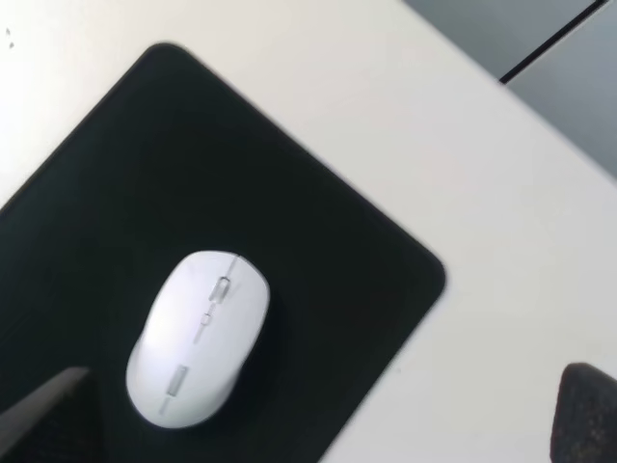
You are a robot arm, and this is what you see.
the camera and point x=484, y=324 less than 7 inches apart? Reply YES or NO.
NO
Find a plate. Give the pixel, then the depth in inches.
no plate in view
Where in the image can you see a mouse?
x=198, y=338
